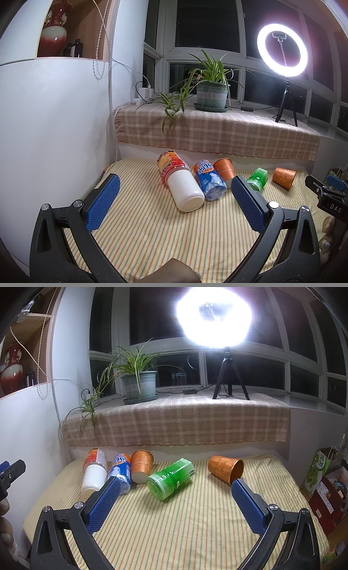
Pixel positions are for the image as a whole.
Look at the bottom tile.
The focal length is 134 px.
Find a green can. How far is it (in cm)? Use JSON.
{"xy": [171, 479], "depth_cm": 30.2}
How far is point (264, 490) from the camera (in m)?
0.277
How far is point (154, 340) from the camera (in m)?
0.924
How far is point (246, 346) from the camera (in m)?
0.860
